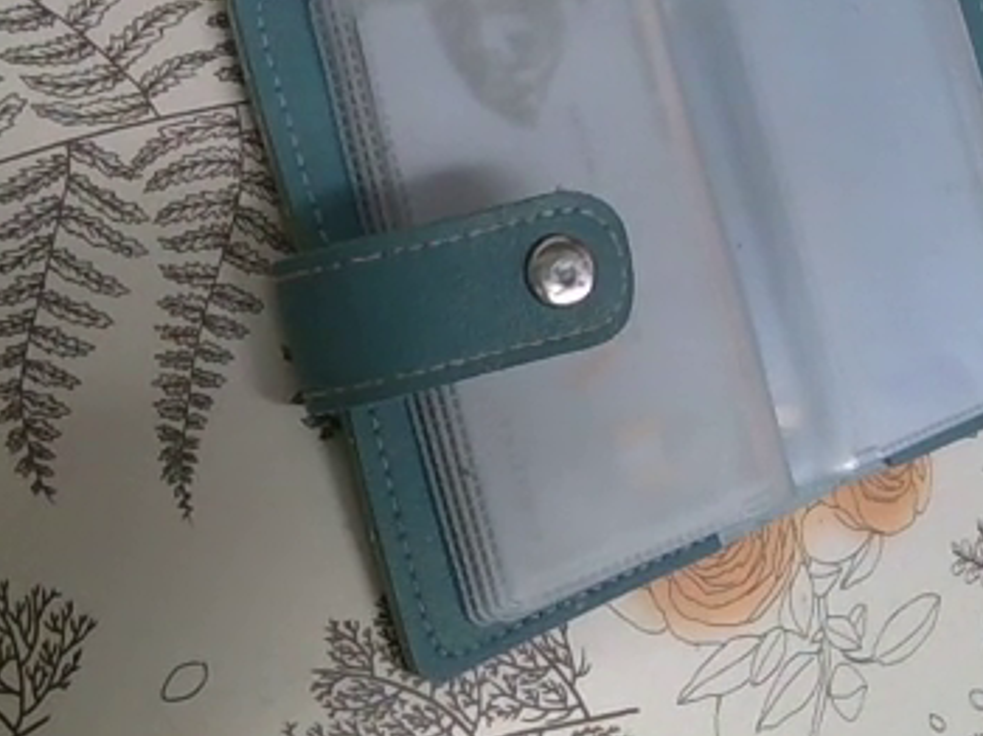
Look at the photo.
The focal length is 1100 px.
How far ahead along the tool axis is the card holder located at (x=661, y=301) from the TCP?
8cm
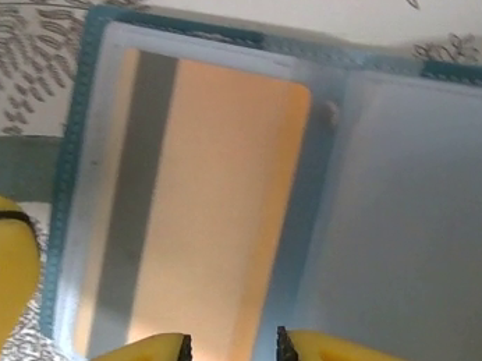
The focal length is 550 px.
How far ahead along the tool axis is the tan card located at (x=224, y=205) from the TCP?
4cm
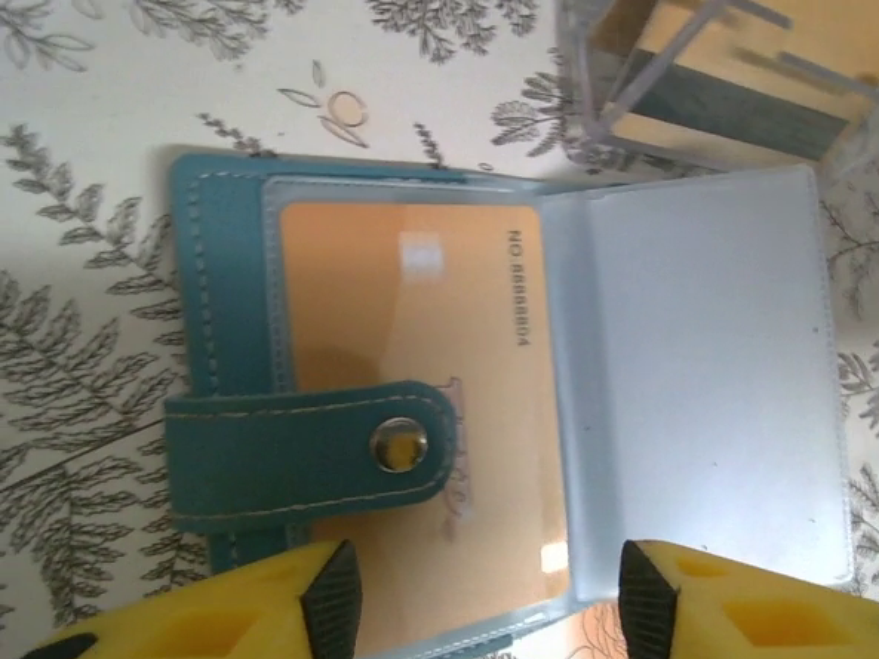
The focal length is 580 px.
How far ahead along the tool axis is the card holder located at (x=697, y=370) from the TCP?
6cm
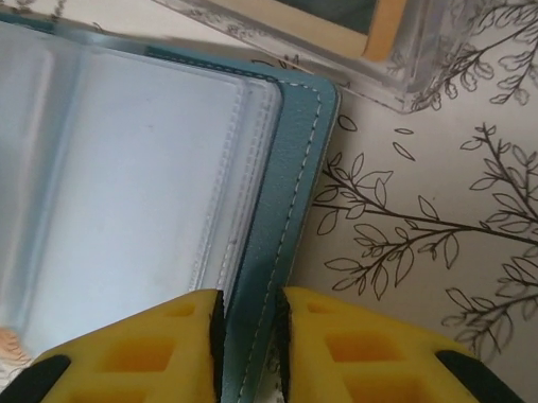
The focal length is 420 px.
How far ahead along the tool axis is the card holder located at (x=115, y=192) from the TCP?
3cm
